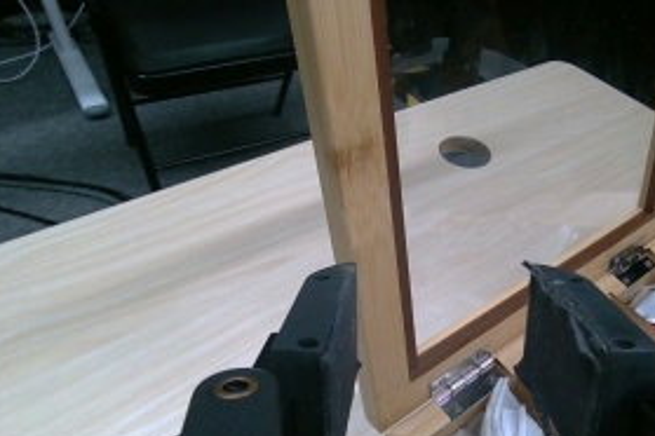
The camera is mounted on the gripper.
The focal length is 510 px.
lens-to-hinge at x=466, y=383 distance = 23.3 cm
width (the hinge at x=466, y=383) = 1.7 cm
